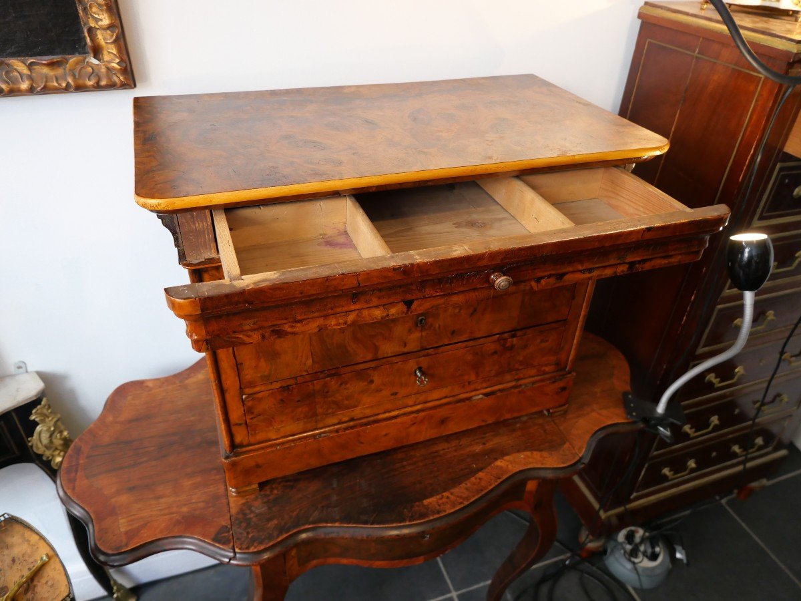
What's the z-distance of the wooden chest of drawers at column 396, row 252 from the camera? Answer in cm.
That's 88.1 centimetres.
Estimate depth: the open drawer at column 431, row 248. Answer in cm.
Somewhere near 88.2 centimetres.
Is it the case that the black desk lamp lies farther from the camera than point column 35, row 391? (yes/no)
no
